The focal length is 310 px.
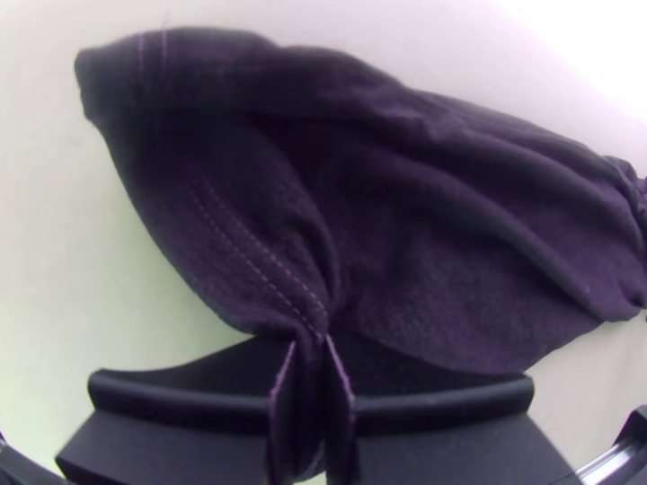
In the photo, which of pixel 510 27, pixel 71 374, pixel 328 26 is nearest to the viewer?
pixel 71 374

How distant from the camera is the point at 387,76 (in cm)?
13.3

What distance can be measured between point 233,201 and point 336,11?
0.119 m

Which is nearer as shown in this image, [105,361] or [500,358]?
[105,361]

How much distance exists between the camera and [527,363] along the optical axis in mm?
151

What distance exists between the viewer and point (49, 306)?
9.4 centimetres

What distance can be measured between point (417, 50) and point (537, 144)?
0.302ft

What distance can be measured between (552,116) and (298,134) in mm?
207

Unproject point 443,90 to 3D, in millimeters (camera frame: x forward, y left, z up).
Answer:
(147, -67, 84)

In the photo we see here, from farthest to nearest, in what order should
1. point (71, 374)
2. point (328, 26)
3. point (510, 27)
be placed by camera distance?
point (510, 27) > point (328, 26) > point (71, 374)

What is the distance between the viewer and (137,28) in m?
0.105

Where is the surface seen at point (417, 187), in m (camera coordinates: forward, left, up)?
(0.127, -0.040, 0.024)

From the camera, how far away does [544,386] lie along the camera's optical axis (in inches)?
6.77

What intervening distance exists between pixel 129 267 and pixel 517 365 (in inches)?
8.18

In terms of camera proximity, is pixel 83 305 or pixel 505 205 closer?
pixel 83 305

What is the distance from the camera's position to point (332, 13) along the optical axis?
13.1 cm

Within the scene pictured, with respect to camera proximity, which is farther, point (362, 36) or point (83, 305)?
point (362, 36)

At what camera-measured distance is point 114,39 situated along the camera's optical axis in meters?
0.101

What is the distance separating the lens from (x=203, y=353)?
11.3 cm

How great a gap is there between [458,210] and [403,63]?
0.083 metres

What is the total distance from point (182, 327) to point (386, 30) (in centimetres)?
17.8

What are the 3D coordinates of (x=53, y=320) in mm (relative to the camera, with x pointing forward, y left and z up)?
(94, 118, -34)

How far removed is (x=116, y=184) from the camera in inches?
4.11
